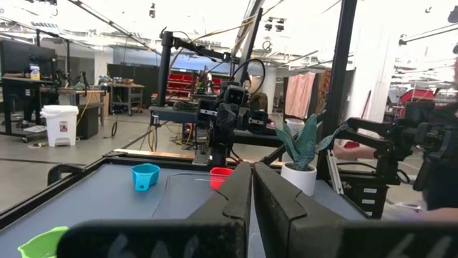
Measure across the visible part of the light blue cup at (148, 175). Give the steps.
Actual span: about 6.5 cm
Opposite edges: (133, 179), (158, 174)
Apparent span = sqrt((158 - 133)^2 + (179 - 174)^2) = 25 px
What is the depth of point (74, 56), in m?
4.869
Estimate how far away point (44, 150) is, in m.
3.491
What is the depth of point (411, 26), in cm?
383.9
